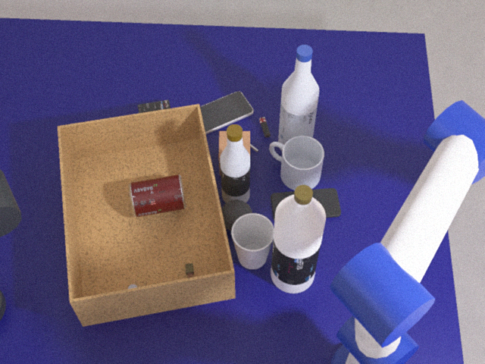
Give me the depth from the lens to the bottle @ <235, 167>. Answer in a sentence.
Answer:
Measured from the camera, the bottle @ <235, 167> is 4.5 ft away.
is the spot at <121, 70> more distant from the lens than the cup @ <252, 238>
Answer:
yep
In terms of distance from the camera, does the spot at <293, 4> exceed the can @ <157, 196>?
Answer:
yep
